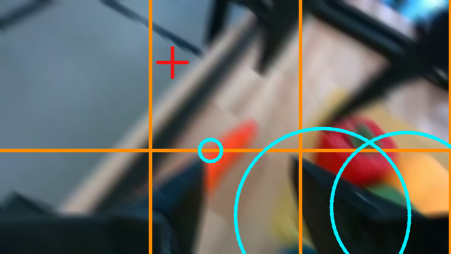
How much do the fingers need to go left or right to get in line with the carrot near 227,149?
1.1 centimeters left
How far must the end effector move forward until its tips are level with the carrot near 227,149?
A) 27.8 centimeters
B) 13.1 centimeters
B) 13.1 centimeters
